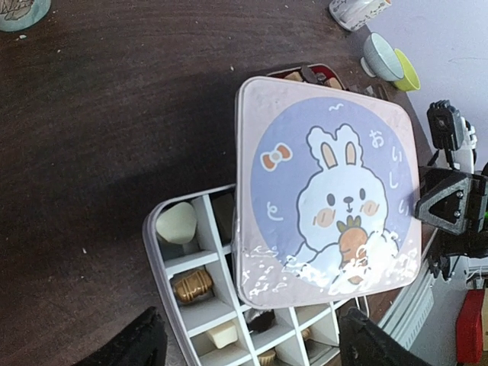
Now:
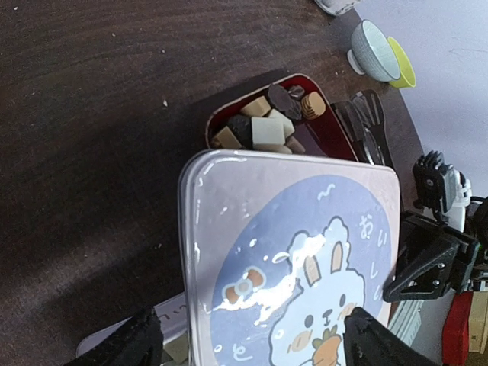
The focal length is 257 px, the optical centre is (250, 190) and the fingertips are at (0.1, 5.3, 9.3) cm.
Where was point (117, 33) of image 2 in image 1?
[198, 21]
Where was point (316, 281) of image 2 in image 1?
[334, 166]
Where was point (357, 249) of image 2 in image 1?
[370, 154]
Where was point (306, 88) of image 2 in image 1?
[327, 75]
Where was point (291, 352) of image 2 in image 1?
[317, 226]
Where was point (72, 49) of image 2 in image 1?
[169, 25]
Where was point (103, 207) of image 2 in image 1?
[187, 119]
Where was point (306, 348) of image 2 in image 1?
[330, 226]
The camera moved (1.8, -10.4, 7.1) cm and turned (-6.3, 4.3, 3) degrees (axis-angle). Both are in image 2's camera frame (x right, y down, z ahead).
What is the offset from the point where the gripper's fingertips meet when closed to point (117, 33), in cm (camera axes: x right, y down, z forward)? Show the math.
In image 1: (198, 21)
Lens distortion: too large to triangulate
Depth: about 17.4 cm
Right of the camera: about -11.6 cm
Down from the camera: about -13.7 cm
From the fingertips = (right, down, depth) - fingertips = (-11.6, -13.7, 17.4) - (0.1, 5.3, 9.3) = (-11.7, -19.0, 8.1) cm
Between the fingers? no
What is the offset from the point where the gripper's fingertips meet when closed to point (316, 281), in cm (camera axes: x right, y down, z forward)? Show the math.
In image 1: (334, 166)
Lens distortion: small
Without the rotation = (334, 166) rotated by (6.3, -4.3, -3) degrees = (312, 134)
Disparity in y = 134 - 281 = -147 px
Pixels from centre = 134 - 190 = -56 px
Depth = (focal length * move down - pixels from centre * move ahead) / disparity = (257 * (-10.4) - (-56) * 7.1) / (-147) = (-2672.8 - (-397.6)) / (-147) = -2275.2 / (-147) = 15.5 cm
Right of the camera: about 4.2 cm
Down from the camera: about 5.8 cm
From the fingertips = (right, down, depth) - fingertips = (4.2, 5.8, 15.5) - (0.1, 5.3, 9.3) = (4.1, 0.5, 6.2) cm
Between the fingers? no
